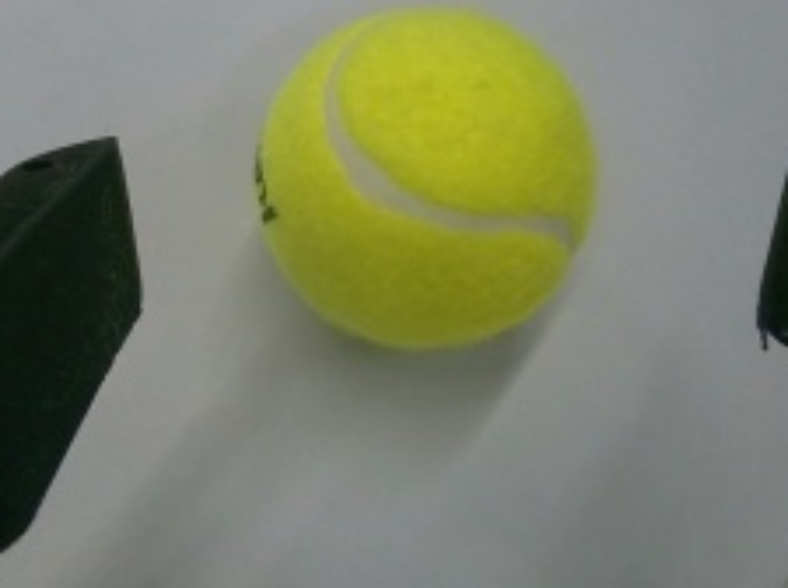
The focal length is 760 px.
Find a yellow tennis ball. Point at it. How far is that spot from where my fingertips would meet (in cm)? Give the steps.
Where the fingertips would meet: pixel (435, 212), depth ≈ 10.8 cm
Yellow tennis ball: pixel (425, 180), depth ≈ 12.3 cm
Ahead = object depth - fingertip depth = 12.3 - 10.8 = 1.5 cm
Right of the fingertips ≈ -0.1 cm
Down from the fingertips ≈ -0.6 cm
Straight-line distance = √(ahead² + right² + down²) = √(1.5² + (-0.1)² + (-0.6)²) = 1.6 cm
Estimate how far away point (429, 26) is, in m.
0.132
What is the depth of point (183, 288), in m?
0.168
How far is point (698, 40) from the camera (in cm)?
22.8
